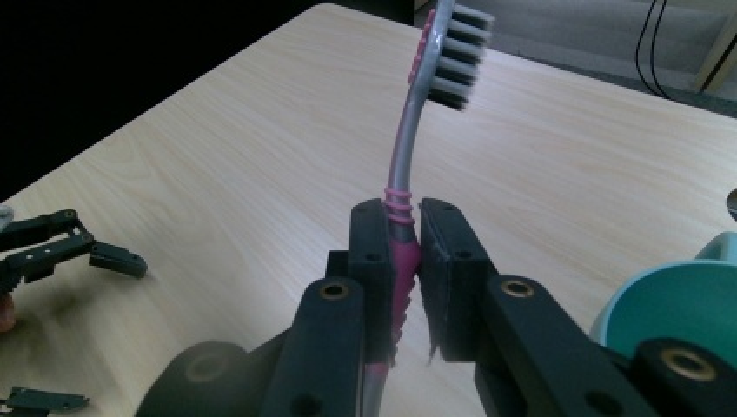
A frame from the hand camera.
The teal cup located at x=673, y=304 has a depth from the camera of 156 mm.
The point at x=541, y=42 appears at a camera distance of 1569 mm.
Of the point at x=614, y=150 and the point at x=499, y=113, the lower depth value goes to the point at x=614, y=150.
The z-distance from the camera to the point at x=685, y=171 is 284 mm.
